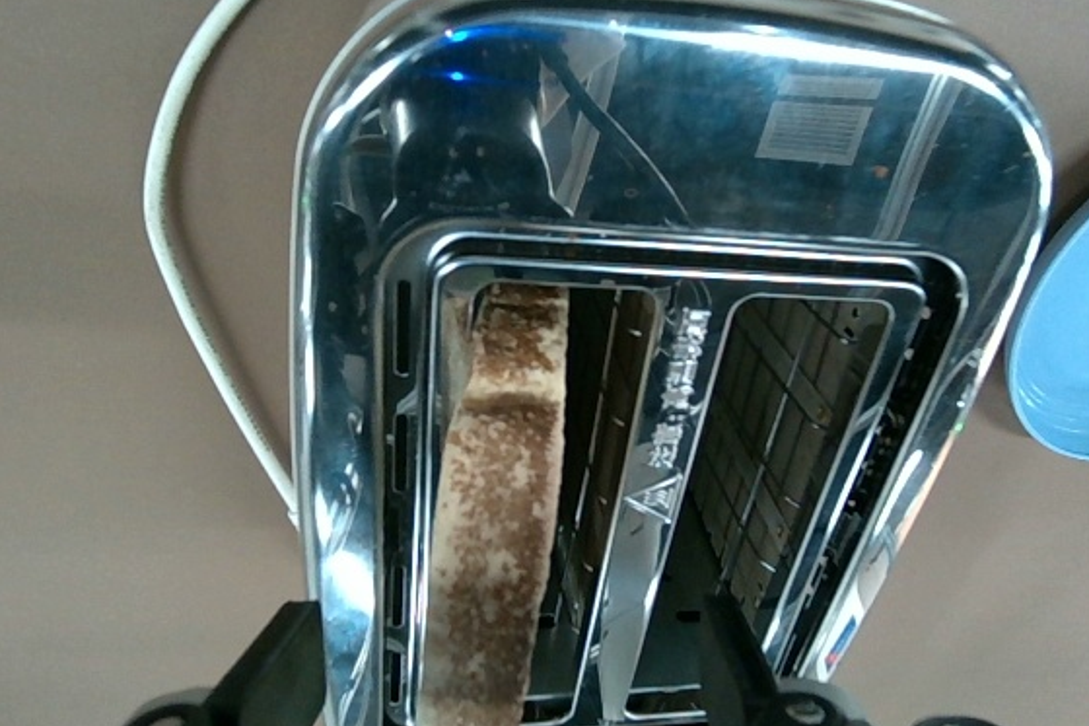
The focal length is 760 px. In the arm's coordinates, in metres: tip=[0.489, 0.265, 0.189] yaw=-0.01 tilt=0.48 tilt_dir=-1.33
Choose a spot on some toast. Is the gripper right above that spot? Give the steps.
Toast: at (494, 526)
Going straight down, the gripper lands at: (515, 622)
Offset right in the image ≈ -0.002 m
Offset up in the image ≈ 0.048 m
Image right, in the arm's axes = (cos(yaw), sin(yaw)) = (cos(-0.01), sin(-0.01)) = (1.000, -0.010)
Image up, in the arm's axes = (-sin(yaw), cos(yaw)) = (0.010, 1.000)
Move = offset right × image right + offset up × image up = -0.002 × (1.000, -0.010) + 0.048 × (0.010, 1.000) = (-0.002, 0.048) m
Goal = tip + move = (0.489, 0.265) + (-0.002, 0.048) = (0.487, 0.313) m
Distance to move = √((-0.002)² + 0.048²) = 0.048 m
Lined up (within 0.02 m)? 0.048 ≥ 0.02, so no
